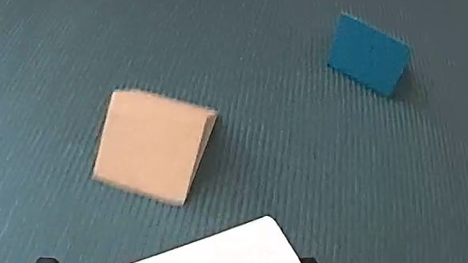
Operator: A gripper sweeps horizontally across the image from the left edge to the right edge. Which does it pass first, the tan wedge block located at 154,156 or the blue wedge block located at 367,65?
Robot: the tan wedge block
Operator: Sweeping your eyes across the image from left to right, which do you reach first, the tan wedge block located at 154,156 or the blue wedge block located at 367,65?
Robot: the tan wedge block
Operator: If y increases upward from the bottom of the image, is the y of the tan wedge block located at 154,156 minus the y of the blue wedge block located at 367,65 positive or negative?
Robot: negative
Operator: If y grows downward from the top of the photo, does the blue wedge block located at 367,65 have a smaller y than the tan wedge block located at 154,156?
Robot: yes
